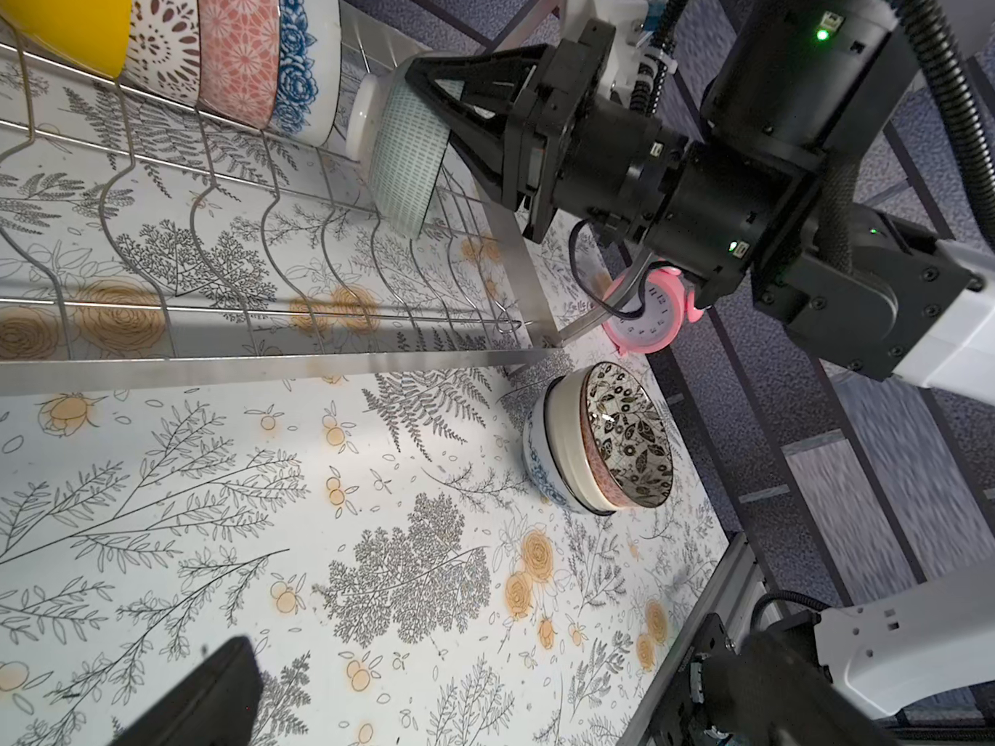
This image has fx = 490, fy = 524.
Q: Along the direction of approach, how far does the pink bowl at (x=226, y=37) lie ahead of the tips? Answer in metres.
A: 0.225 m
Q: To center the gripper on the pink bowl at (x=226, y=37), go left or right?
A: left
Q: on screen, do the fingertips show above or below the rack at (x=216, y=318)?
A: below
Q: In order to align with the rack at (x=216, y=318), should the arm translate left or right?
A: left
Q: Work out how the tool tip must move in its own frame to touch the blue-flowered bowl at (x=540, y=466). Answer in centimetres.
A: 4.0 cm right; 14.9 cm down; 25.9 cm forward
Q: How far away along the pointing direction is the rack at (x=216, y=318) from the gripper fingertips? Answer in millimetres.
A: 211 mm
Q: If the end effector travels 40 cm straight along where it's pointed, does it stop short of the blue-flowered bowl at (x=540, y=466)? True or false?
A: false
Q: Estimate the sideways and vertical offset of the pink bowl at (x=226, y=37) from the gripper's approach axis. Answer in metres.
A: 0.131 m left; 0.120 m up
